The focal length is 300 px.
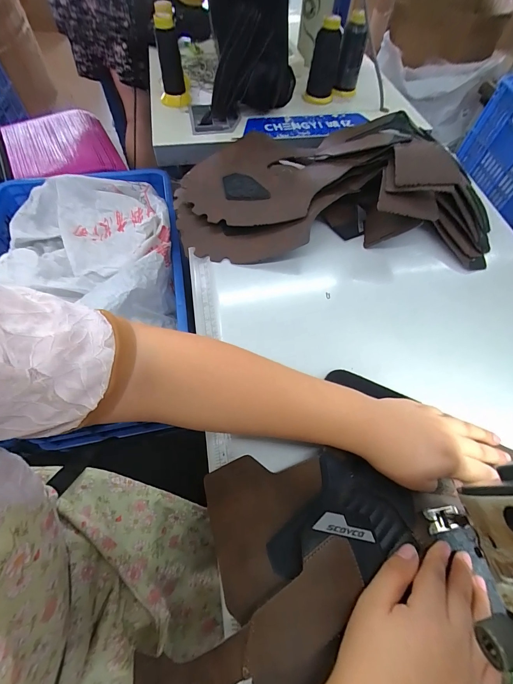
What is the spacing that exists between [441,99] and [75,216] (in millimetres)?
1624

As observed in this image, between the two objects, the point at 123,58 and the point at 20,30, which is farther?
the point at 20,30

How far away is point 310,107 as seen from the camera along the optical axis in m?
0.626

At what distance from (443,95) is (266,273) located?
157.2cm

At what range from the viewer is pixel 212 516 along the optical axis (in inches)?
10.97

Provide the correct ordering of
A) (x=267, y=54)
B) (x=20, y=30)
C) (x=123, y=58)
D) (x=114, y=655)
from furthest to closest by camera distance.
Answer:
(x=20, y=30) > (x=123, y=58) > (x=267, y=54) > (x=114, y=655)

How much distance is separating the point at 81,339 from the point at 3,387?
0.157 ft

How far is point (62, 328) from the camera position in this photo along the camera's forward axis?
0.188 m

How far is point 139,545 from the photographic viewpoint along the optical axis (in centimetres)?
40.1

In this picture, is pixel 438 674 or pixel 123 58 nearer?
pixel 438 674

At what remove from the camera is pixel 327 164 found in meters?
0.466

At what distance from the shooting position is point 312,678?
0.214 m

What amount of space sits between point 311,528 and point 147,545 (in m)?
0.270

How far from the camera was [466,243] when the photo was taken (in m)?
0.428

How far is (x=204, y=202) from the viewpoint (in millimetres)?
431

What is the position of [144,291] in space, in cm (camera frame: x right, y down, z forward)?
(-20.0, -9.0, 52.8)

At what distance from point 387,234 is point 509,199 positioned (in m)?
0.831

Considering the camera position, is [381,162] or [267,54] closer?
[381,162]

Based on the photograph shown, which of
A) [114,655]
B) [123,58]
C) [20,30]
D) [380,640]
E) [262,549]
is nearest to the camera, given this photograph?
[380,640]

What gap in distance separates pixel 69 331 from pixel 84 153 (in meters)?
1.009

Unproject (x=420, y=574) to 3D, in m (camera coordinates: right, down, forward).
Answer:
(0.132, 0.187, 0.238)

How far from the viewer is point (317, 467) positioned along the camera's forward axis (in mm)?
268

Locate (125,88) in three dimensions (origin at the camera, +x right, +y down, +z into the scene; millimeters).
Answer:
(-372, -723, 845)
